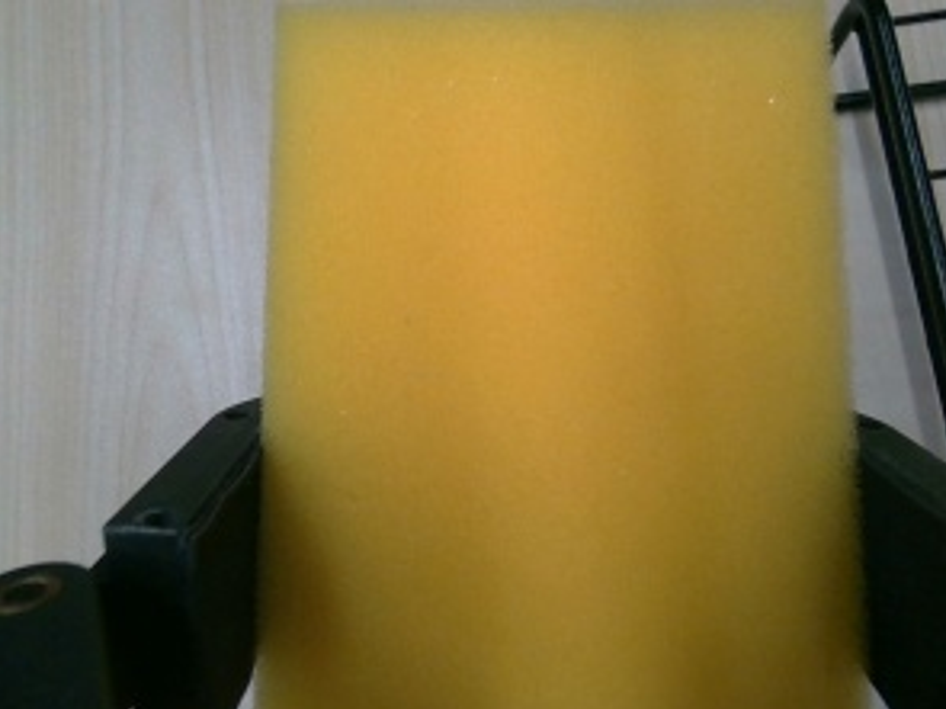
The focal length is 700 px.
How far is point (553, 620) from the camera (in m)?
0.064
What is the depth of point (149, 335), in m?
0.181
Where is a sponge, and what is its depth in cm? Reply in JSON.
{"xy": [559, 386], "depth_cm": 6.6}
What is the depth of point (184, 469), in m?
0.071
